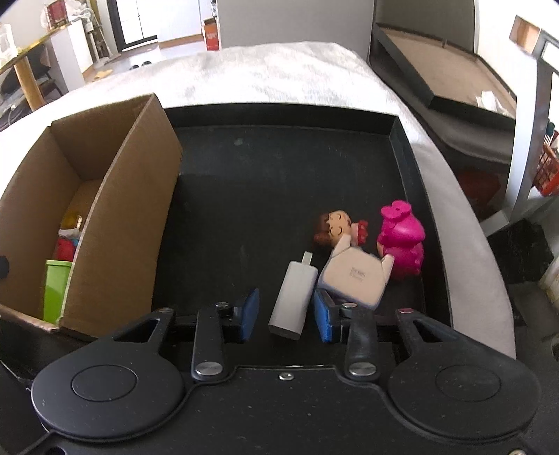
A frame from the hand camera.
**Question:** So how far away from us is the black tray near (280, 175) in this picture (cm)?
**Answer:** approx. 23 centimetres

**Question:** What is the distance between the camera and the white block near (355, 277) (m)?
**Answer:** approx. 0.14 metres

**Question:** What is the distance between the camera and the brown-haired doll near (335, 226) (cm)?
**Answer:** approx. 17 centimetres

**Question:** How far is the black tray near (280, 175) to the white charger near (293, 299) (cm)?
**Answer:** approx. 12 centimetres

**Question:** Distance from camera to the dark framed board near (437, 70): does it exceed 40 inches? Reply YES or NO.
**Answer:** NO

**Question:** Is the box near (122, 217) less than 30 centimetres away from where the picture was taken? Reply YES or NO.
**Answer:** YES

